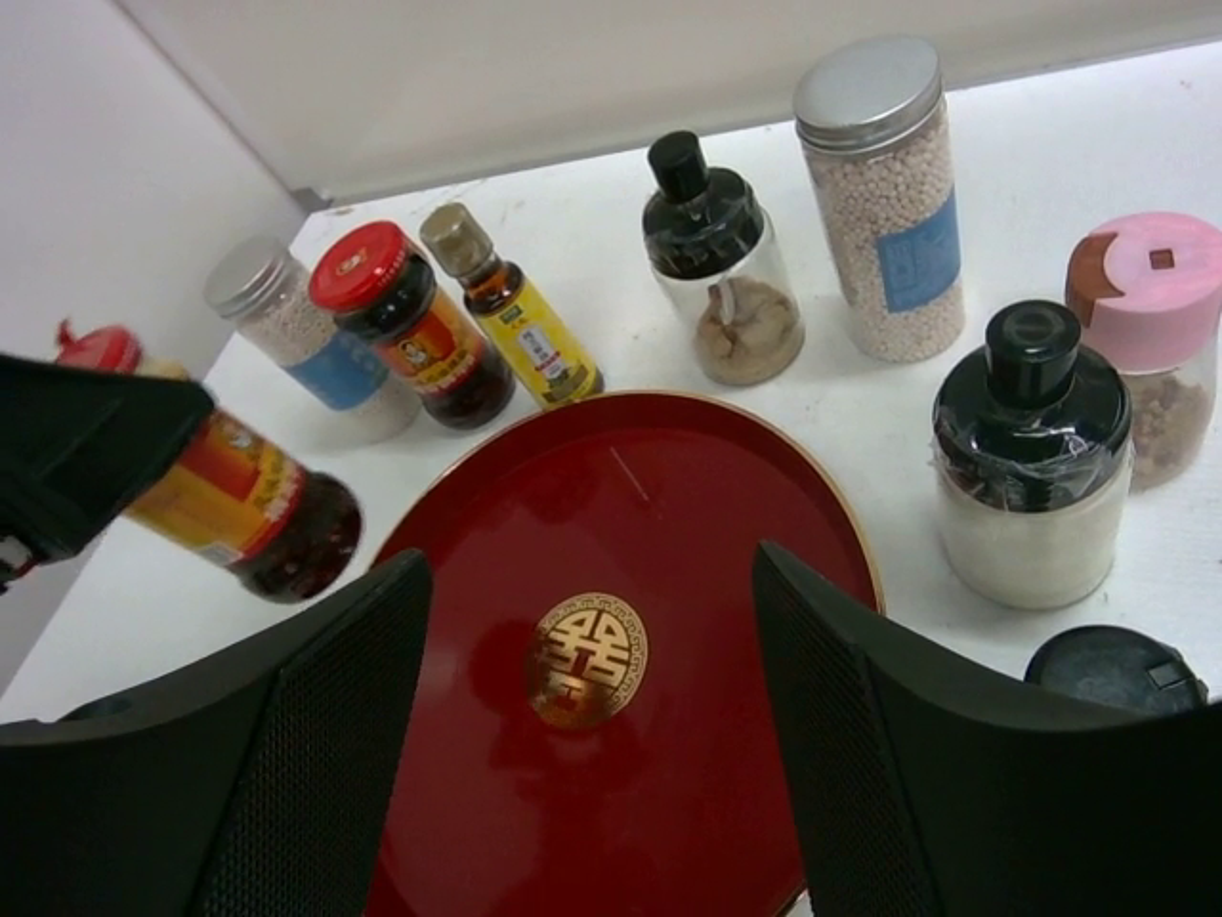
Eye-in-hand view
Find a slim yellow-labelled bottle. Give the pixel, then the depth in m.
(508,295), 0.399 m
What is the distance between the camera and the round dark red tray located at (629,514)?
About 0.417 m.
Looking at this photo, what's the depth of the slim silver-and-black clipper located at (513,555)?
I can't see the slim silver-and-black clipper here.
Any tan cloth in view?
No.
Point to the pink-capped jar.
(1146,335)
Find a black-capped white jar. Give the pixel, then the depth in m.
(1033,467), 0.230 m
